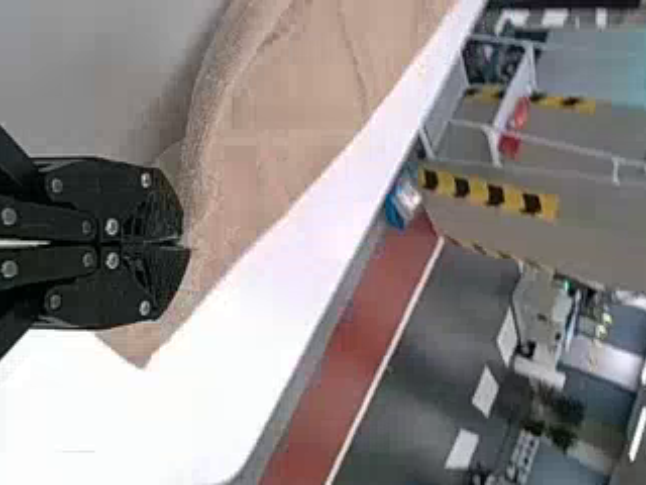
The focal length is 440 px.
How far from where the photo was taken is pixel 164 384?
0.442 meters

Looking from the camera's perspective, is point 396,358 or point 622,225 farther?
point 396,358

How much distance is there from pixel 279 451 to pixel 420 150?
1825 millimetres

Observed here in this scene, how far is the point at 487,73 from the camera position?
2.672 metres

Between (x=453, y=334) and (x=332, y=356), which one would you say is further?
(x=453, y=334)

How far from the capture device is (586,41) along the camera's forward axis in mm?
2489

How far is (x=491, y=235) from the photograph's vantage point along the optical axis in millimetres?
2720

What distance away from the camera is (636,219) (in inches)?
76.74

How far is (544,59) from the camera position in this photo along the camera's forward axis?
98.24 inches

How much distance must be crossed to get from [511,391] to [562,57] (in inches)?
319.28

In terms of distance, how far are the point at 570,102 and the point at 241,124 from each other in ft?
8.241

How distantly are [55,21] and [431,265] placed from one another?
3.203 metres

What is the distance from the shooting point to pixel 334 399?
262.7 centimetres

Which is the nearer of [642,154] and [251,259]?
[251,259]

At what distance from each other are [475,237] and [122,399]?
2742mm

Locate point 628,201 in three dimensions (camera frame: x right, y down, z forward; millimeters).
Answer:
(1437, -194, 2000)

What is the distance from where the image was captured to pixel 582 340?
11.974 metres

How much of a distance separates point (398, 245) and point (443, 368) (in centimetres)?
224.4

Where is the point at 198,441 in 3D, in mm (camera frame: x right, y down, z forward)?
(-142, 229, 507)

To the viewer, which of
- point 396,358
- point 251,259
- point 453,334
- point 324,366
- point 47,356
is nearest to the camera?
point 47,356

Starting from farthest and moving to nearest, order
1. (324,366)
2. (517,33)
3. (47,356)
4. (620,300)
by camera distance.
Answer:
(620,300), (517,33), (324,366), (47,356)

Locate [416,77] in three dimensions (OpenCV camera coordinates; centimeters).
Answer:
(14.4, -25.2, 66.3)

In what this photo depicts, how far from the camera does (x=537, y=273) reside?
262.72 inches
